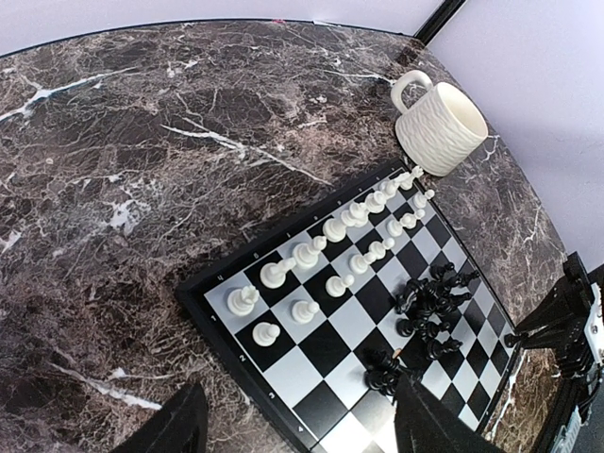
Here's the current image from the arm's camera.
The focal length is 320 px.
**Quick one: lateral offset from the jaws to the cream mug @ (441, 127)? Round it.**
About 7 in right, I think.

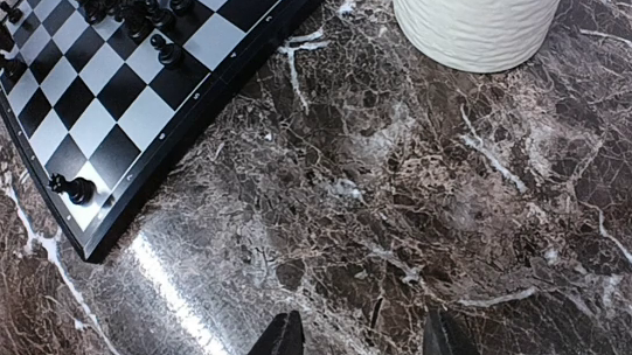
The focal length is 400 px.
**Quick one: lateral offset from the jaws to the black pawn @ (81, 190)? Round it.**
About 7 in left, I think.

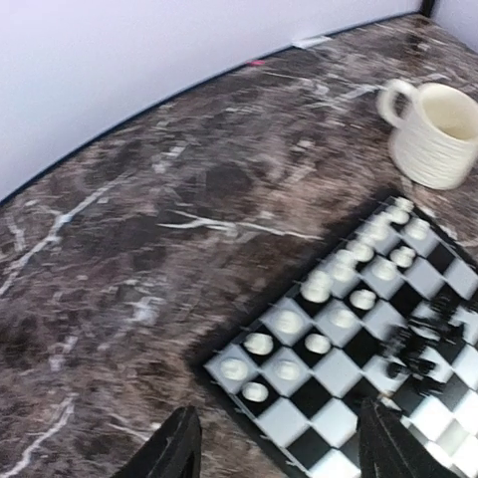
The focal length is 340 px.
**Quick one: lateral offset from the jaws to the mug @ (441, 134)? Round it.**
About 7 in right, I think.

